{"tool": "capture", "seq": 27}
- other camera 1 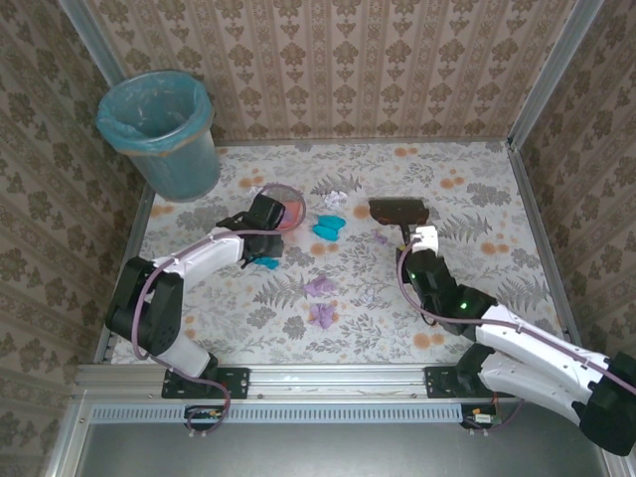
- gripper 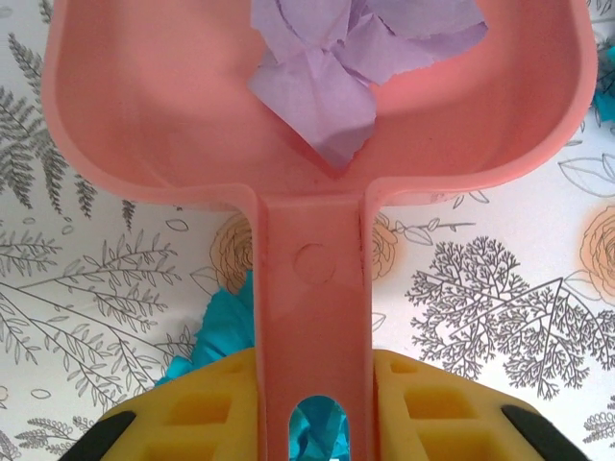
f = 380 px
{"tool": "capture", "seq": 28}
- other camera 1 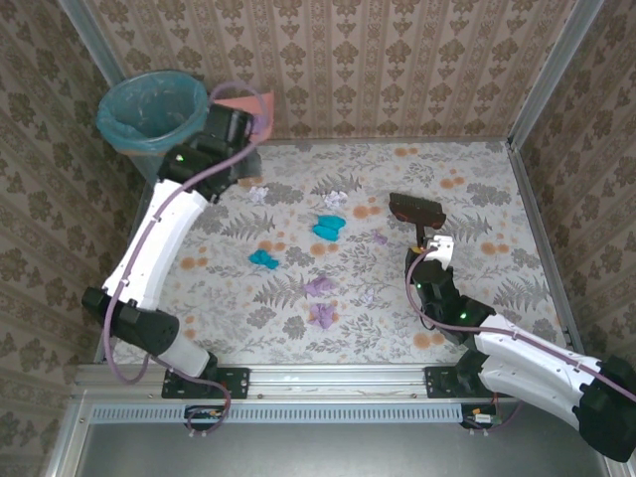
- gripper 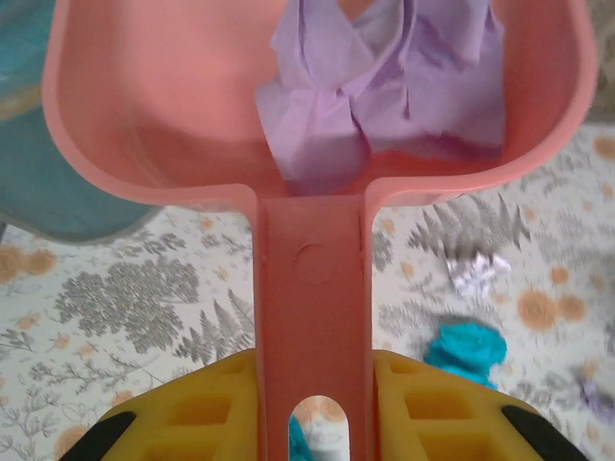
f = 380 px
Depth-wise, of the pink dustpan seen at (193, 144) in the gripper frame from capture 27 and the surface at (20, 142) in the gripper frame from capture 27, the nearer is the pink dustpan seen at (193, 144) in the gripper frame from capture 27.
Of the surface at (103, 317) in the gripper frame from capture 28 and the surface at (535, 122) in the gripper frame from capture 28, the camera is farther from the surface at (103, 317) in the gripper frame from capture 28.
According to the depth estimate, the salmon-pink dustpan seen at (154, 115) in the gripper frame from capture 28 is 0.119 meters from the camera.
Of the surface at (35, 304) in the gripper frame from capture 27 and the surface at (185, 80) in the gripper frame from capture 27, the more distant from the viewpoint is the surface at (35, 304) in the gripper frame from capture 27.
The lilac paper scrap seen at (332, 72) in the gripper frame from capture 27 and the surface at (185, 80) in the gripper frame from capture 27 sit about 0.048 meters from each other.
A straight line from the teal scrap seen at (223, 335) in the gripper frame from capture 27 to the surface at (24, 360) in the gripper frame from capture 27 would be 0.091 meters long.
